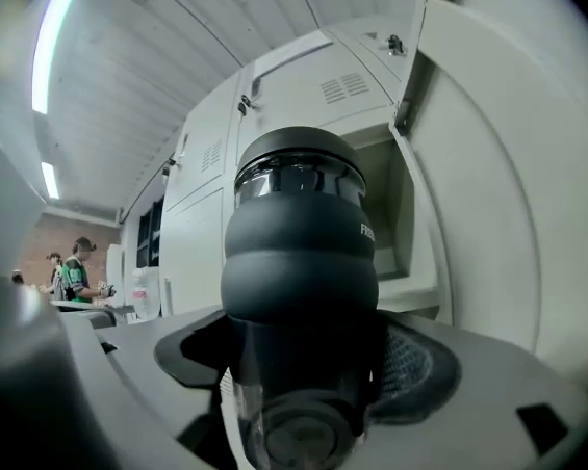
Q1. Depth estimate for the point at (193, 297), please. Roughly is fine.
A1. 269 millimetres

Q2. what is distance of the point at (425, 296) to the camera
Roughly is fine.
A2. 161 millimetres

Q3. does the bottle @ (298, 275) sit further than 33 millimetres away from the lens
Reply YES or NO.
A3. YES

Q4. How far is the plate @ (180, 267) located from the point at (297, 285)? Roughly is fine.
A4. can't see any plate

